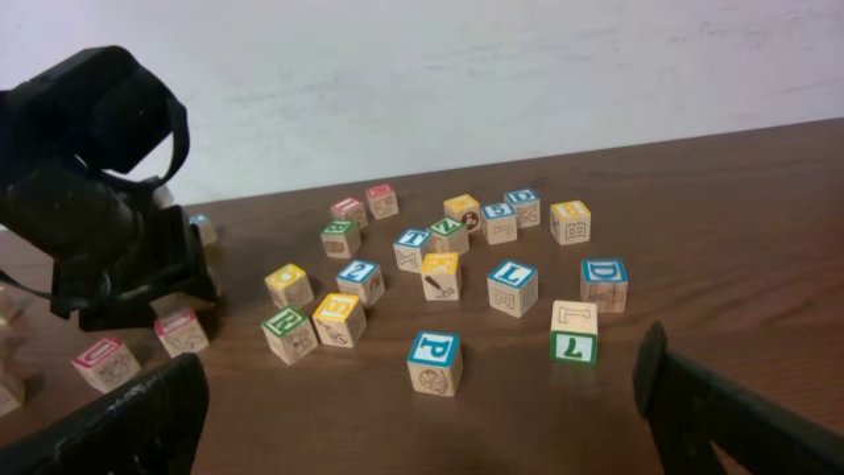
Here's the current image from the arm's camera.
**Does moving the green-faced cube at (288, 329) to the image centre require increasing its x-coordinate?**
Yes.

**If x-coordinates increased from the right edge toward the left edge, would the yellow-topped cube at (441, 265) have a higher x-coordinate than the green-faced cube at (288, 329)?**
No.

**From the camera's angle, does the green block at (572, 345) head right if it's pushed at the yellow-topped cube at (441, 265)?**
No.

